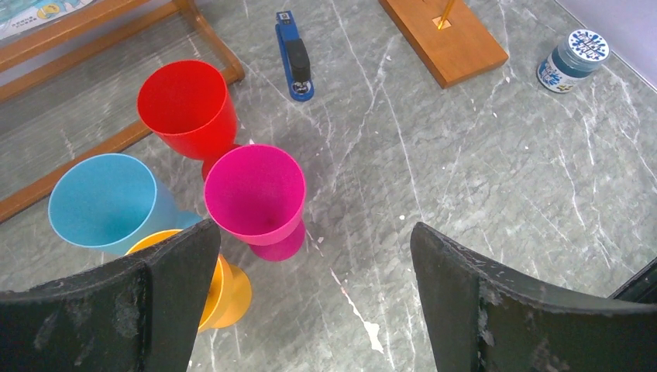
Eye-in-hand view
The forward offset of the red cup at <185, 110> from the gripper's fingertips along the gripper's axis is 21 centimeters.
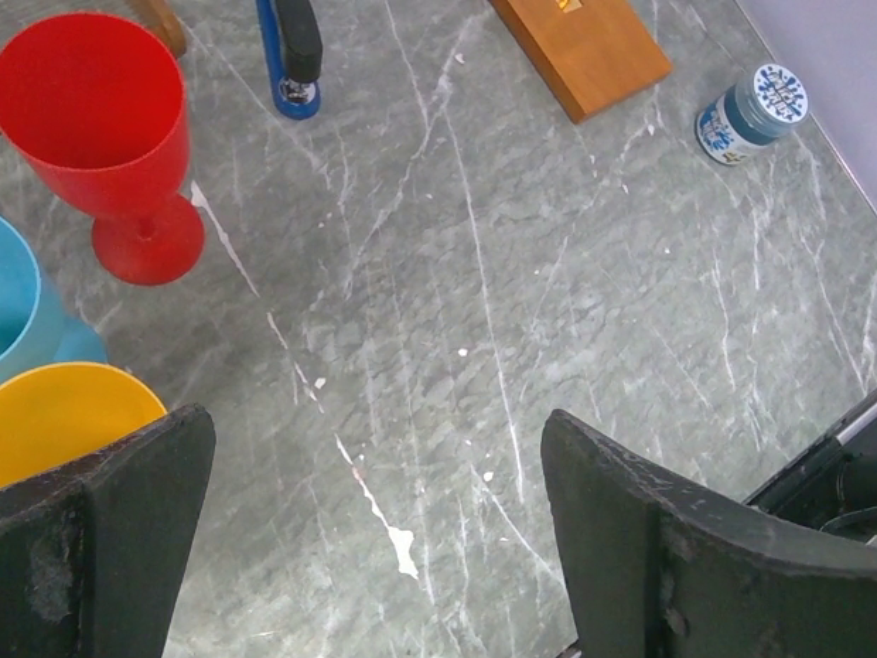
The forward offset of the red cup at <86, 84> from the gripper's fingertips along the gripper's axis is 22 centimeters.
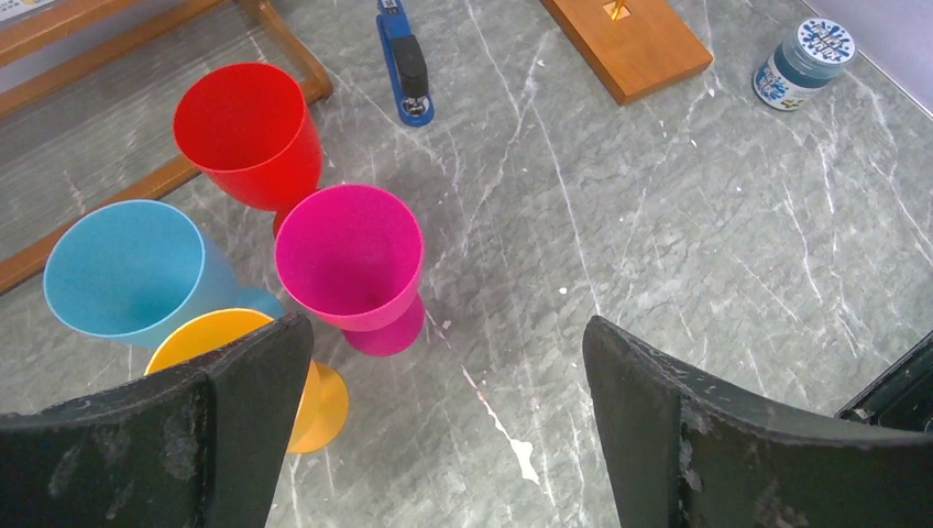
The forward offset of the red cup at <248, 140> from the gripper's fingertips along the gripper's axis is 22 centimeters.
